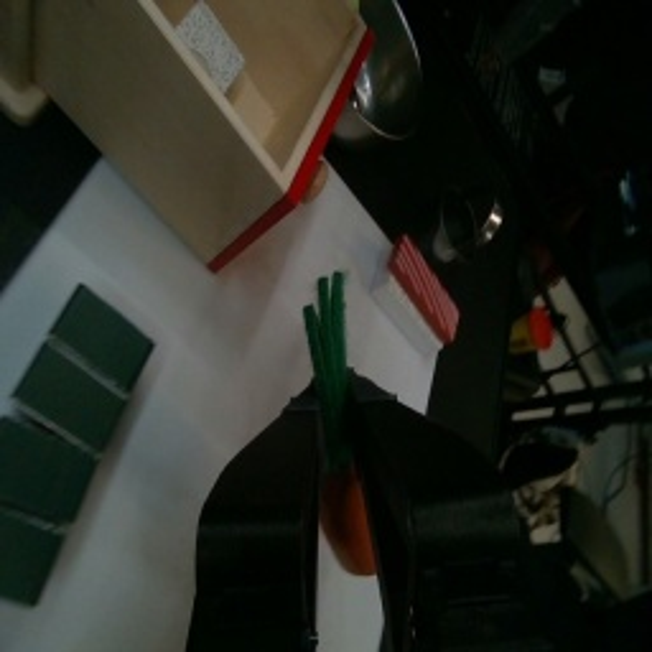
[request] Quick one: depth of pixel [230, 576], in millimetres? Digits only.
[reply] 69
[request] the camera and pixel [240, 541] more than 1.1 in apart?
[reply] yes
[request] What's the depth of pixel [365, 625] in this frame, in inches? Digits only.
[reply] 10.6
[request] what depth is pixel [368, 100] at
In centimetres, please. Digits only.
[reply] 33.7
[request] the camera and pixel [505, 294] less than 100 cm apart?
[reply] yes
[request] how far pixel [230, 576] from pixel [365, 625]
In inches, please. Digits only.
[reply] 9.4
